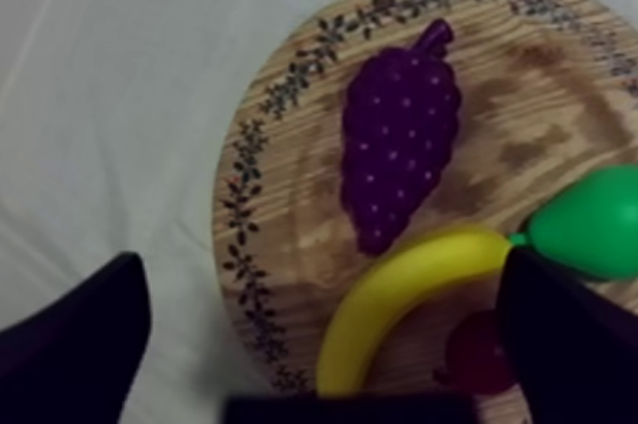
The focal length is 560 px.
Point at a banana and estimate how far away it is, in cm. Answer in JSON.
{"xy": [459, 254], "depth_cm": 29.9}
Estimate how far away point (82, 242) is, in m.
0.40
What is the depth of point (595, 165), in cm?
31.4
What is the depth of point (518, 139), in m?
0.33
